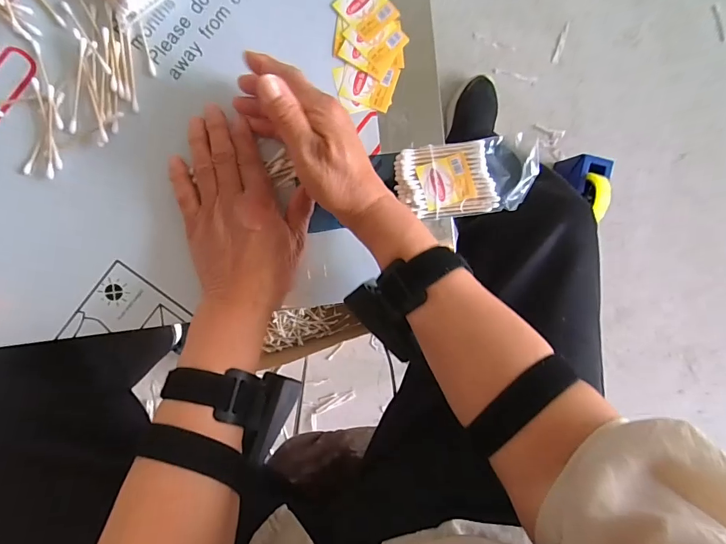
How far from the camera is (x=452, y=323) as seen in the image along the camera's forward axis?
260 mm

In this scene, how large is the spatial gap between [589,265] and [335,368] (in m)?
0.558

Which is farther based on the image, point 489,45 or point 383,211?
point 489,45

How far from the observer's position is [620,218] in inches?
34.24

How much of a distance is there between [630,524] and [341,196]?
0.230 meters

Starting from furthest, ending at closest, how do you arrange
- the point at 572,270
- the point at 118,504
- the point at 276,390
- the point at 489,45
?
1. the point at 489,45
2. the point at 572,270
3. the point at 276,390
4. the point at 118,504

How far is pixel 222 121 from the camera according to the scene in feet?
1.089

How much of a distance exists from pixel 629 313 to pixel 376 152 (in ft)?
2.639

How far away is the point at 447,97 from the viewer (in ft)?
2.670

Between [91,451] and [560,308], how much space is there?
1.474 feet

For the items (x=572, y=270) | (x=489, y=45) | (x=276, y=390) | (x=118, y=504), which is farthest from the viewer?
(x=489, y=45)

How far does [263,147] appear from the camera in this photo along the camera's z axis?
34.5 centimetres

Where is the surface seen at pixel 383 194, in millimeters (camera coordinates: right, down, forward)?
(14, -55, 291)

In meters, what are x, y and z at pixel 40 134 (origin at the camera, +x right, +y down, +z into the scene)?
(-0.256, -0.110, 0.326)

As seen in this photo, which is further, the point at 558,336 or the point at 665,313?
the point at 665,313

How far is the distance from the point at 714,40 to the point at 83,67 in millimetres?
1137

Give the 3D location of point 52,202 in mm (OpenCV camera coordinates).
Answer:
(-253, -57, 334)

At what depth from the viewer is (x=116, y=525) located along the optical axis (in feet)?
0.777

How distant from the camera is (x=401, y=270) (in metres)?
0.277

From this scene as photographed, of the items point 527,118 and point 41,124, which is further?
point 527,118

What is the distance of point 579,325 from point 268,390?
0.881 feet

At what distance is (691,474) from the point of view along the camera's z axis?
0.193 metres

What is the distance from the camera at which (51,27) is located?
1.070 ft
